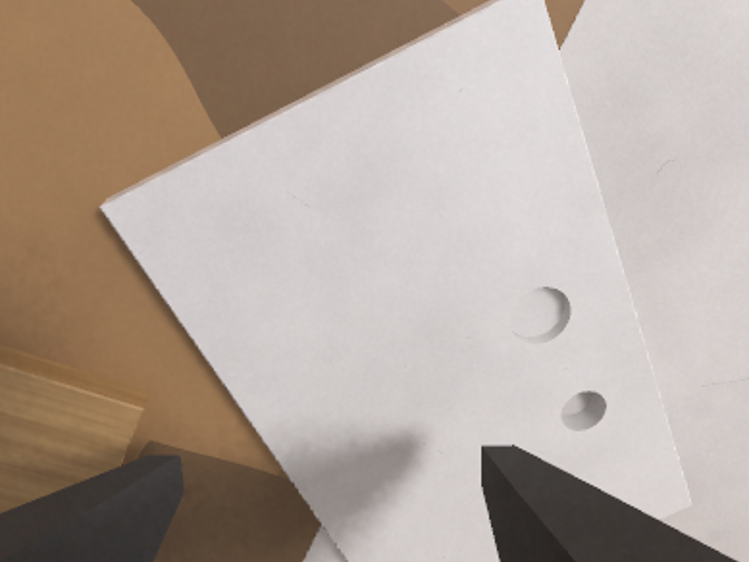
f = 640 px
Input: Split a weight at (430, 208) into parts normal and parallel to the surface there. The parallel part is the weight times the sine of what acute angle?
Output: 0°.
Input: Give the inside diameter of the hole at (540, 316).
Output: 1.6 cm.
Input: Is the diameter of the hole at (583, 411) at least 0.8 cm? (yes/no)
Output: Yes.
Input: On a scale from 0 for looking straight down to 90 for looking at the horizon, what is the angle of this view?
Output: 23°.
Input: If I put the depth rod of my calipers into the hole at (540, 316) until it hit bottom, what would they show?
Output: 0.4 cm.
